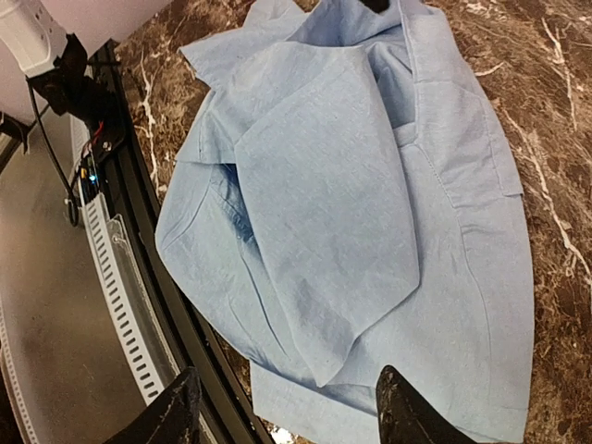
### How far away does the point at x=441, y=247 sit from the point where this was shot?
22 cm

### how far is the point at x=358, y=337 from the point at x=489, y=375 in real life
12 cm

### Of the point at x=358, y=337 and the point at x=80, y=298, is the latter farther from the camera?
yes

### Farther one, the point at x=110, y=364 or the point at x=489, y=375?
the point at x=110, y=364

